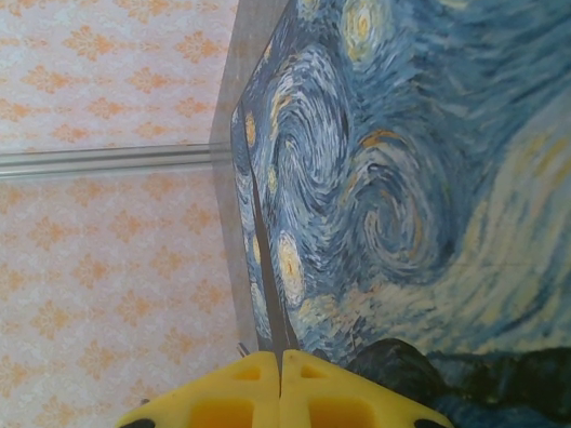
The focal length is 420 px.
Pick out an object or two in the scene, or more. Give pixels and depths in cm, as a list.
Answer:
- patterned wall (74,282): 68.3 cm

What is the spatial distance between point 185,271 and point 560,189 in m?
0.719

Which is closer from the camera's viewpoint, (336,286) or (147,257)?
(336,286)

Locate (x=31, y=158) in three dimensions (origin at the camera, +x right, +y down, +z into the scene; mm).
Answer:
(-423, -93, 697)

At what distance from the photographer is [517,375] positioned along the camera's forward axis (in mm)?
62

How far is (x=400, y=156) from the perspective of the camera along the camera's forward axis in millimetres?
86

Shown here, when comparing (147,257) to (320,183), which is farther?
(147,257)

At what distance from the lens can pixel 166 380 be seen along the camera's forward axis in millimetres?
674

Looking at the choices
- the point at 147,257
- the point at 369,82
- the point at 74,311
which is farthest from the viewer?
the point at 147,257

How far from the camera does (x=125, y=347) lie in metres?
0.674

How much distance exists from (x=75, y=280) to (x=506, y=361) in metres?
0.731

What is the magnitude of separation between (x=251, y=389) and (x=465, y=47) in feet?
0.221

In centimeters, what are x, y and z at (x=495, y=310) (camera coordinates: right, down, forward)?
(3.2, 1.5, 6.5)

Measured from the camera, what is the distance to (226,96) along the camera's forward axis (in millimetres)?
549

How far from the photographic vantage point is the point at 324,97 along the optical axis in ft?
0.383

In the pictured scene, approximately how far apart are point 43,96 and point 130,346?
39.6 cm

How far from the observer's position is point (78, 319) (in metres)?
0.668

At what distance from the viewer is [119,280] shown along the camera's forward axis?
702 millimetres
